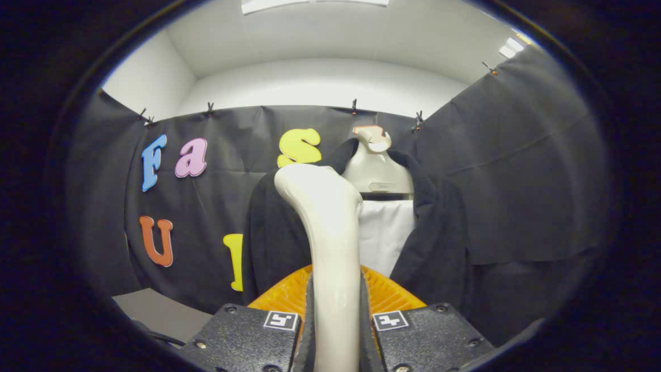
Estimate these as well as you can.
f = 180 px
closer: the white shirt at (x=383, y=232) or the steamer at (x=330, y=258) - the steamer
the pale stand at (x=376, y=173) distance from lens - 0.310 m
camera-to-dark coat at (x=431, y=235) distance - 0.239 m
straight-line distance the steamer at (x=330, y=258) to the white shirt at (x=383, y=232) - 0.176 m
